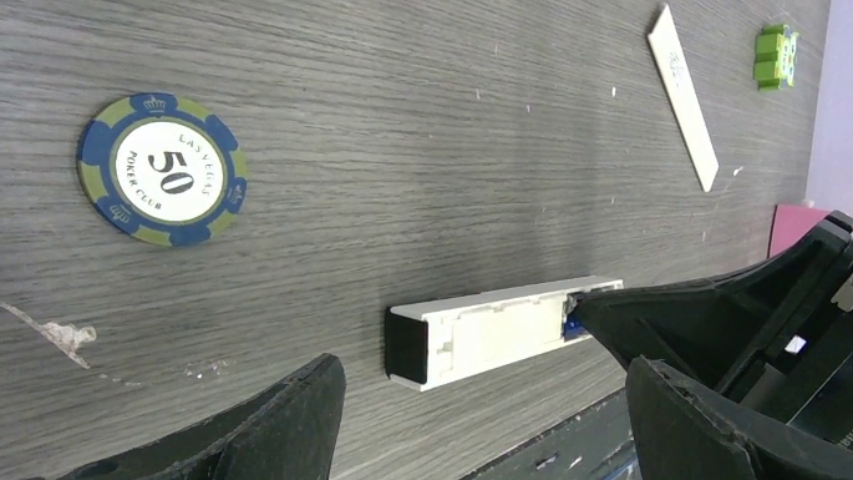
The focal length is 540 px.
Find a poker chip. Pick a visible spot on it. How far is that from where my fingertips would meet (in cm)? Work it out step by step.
Where the fingertips would meet: at (492, 365), depth: about 14.9 cm
Poker chip: at (161, 157), depth: about 14.1 cm
Ahead = object depth - fingertip depth = 14.1 - 14.9 = -0.8 cm
Right of the fingertips: about -8.7 cm
Down from the fingertips: about -5.6 cm
Distance = sqrt(ahead^2 + right^2 + down^2) = sqrt((-0.8)^2 + (-8.7)^2 + (-5.6)^2) = 10.4 cm
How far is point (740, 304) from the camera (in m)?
0.21
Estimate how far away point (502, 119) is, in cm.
24.2
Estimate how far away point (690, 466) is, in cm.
10.3
